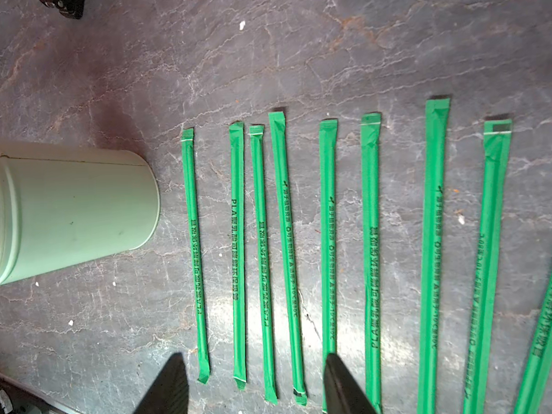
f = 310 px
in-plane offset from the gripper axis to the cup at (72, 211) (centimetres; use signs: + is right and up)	-15, -3
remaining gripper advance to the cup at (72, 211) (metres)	0.15
